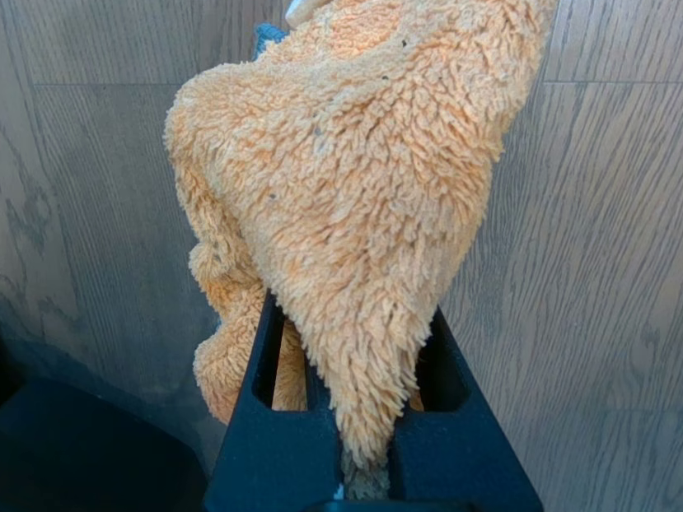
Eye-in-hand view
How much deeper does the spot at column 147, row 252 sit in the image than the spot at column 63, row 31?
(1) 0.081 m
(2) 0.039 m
1
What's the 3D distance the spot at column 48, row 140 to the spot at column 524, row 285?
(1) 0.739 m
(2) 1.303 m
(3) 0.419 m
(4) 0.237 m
3
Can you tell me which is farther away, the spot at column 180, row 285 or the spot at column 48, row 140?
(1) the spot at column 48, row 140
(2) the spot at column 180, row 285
2
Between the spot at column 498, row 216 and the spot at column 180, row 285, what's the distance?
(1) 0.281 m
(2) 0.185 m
1
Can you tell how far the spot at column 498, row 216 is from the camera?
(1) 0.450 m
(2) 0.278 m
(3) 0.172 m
1
